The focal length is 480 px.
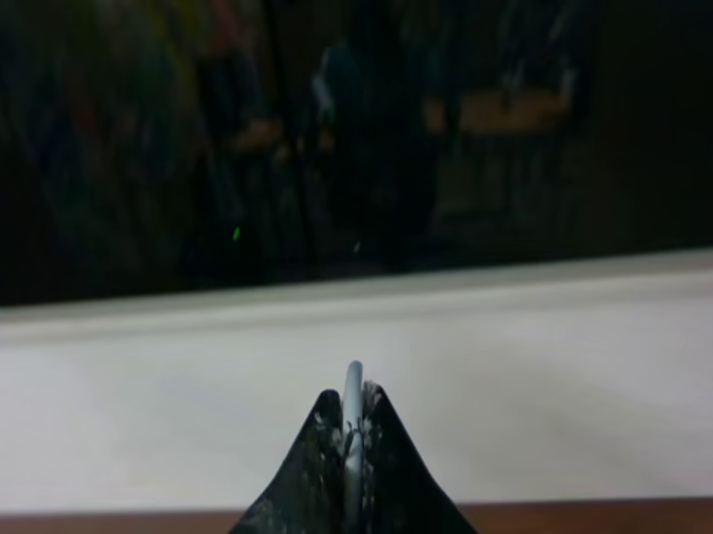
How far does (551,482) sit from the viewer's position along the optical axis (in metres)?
0.699

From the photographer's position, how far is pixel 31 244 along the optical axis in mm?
634

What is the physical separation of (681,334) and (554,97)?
31.1cm

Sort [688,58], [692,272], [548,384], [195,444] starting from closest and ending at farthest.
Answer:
[688,58] < [692,272] < [548,384] < [195,444]

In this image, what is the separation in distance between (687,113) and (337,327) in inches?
17.84

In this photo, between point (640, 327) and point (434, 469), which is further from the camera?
point (434, 469)

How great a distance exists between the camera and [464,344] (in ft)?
1.920

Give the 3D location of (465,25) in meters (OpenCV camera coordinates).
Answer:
(0.113, -0.251, 0.501)

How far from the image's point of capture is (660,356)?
583 millimetres

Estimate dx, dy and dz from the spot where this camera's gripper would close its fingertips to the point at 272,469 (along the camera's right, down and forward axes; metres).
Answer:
(-0.121, 0.266, 0.614)

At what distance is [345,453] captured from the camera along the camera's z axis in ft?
0.240

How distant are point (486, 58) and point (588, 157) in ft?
0.544

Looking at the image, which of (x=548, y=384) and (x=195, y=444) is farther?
(x=195, y=444)

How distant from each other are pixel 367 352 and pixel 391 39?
358 mm

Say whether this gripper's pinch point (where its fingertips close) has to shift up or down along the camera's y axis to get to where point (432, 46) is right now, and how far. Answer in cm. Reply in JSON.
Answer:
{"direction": "up", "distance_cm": 26.8}

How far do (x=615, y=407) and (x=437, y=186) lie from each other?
0.366m

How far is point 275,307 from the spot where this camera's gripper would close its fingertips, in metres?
0.495

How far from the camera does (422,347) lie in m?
0.590

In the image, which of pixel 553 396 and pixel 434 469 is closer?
pixel 553 396

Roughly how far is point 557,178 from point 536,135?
5.8cm

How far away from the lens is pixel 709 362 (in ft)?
1.917

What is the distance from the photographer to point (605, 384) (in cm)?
60.7

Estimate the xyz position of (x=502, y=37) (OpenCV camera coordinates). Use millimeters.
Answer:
(153, -241, 506)

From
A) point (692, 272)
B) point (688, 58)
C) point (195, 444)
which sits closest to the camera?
point (688, 58)

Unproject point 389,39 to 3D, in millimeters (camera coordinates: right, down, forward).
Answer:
(35, -241, 508)

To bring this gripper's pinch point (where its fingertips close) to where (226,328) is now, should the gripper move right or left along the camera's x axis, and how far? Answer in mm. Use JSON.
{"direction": "left", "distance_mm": 157}

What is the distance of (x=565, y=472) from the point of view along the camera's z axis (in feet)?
2.254
